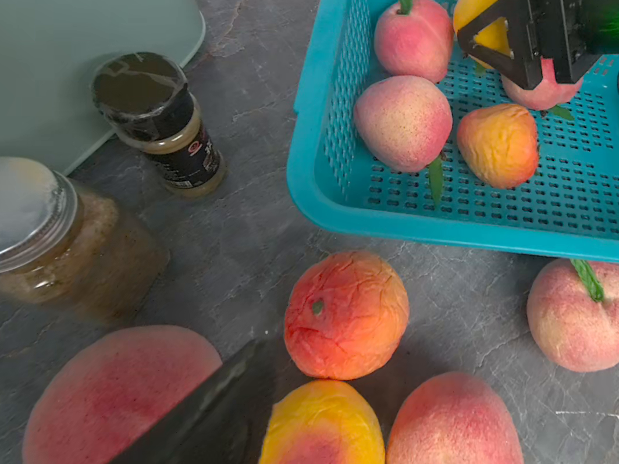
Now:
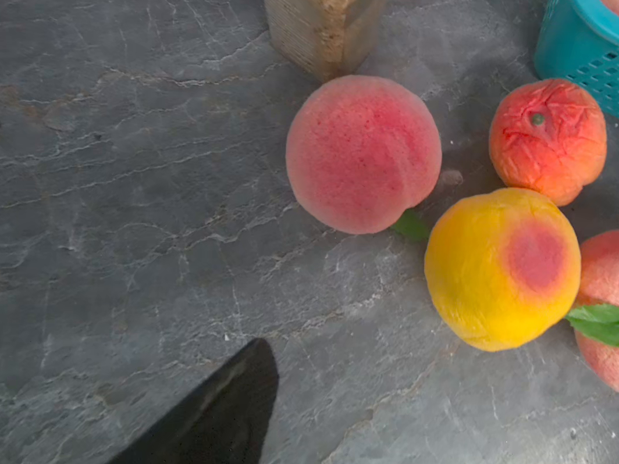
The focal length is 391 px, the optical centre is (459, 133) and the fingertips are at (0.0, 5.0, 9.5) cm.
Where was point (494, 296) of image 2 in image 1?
out of view
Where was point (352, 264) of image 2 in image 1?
out of view
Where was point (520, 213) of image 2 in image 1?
[294, 428]
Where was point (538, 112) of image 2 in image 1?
[317, 299]
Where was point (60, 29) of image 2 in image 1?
out of view
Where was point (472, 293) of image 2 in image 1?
out of view
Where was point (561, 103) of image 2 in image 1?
[334, 286]
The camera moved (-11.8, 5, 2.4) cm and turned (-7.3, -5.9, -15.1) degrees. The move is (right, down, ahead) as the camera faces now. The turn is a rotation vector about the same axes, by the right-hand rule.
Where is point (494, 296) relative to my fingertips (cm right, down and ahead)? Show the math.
In image 1: out of view, so can't triangulate
Depth by eye: about 17.0 cm
Right of the camera: about 1.5 cm
Down from the camera: about 6.6 cm
Offset = (right, down, depth) - fingertips = (1.5, 6.6, 17.0) - (0.0, 5.0, 9.5) = (1.5, 1.6, 7.5) cm
Between the fingers? no
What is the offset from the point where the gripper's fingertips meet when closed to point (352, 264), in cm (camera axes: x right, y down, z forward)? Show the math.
In image 1: out of view, so can't triangulate
Depth by eye: about 21.6 cm
Right of the camera: about -5.9 cm
Down from the camera: about 6.8 cm
Offset = (right, down, depth) - fingertips = (-5.9, 6.8, 21.6) - (0.0, 5.0, 9.5) = (-5.9, 1.8, 12.1) cm
Between the fingers? no
